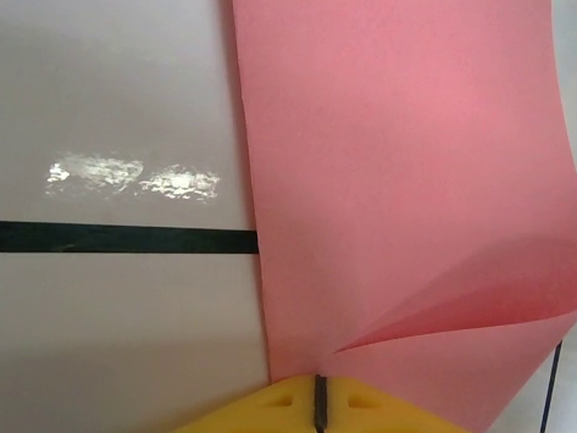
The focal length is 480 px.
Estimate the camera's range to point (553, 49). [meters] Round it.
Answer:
0.13 m.
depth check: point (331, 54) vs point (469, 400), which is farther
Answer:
Point (469, 400).
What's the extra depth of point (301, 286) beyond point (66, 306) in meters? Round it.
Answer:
0.02 m.
